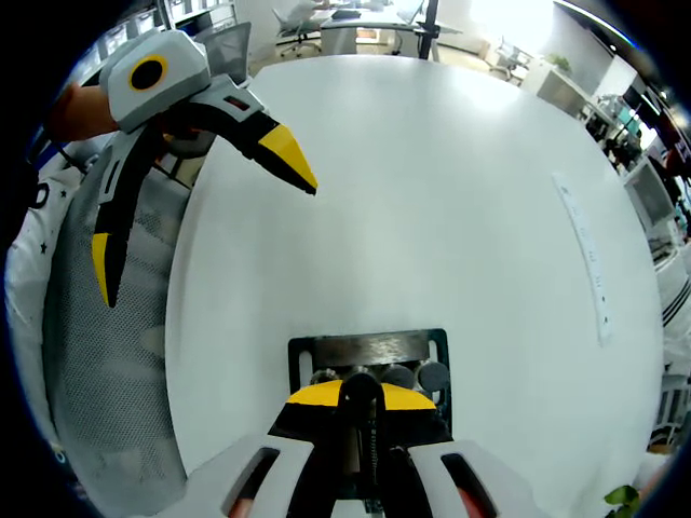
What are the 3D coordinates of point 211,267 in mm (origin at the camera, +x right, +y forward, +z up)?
(-154, 212, 7)

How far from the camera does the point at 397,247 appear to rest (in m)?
0.220

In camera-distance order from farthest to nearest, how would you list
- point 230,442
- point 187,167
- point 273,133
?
point 187,167, point 230,442, point 273,133

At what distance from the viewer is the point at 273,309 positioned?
0.656 feet

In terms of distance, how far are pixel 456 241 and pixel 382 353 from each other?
0.145m

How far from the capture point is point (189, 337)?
0.189m

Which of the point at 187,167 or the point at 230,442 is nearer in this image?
the point at 230,442

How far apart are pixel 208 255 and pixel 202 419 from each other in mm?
179

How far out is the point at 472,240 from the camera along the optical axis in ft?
0.734

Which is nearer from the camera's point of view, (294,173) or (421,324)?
(294,173)

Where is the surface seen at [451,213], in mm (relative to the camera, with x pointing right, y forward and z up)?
(108, 234, 68)

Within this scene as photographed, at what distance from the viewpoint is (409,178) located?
247 millimetres

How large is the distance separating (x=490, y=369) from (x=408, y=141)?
0.292 metres

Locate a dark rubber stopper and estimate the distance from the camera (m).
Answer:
(361, 392), 0.111 m

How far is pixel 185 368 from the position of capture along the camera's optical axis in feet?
0.584

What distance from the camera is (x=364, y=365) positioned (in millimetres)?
144

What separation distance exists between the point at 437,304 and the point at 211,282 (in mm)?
228

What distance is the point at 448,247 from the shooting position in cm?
22.0
